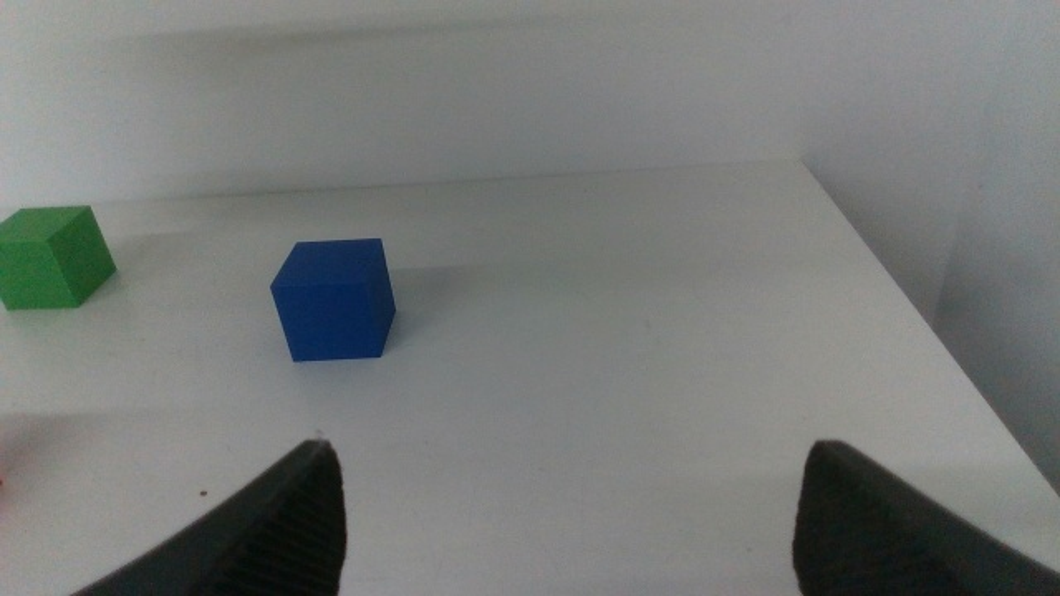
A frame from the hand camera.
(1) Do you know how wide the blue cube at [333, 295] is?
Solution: 6.6 cm, roughly.
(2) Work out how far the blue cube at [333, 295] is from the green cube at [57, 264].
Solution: About 21.3 cm, straight-line.
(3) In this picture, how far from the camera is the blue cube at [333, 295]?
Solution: I'd estimate 40.2 cm.
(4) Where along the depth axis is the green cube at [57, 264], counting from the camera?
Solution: Its depth is about 48.2 cm.
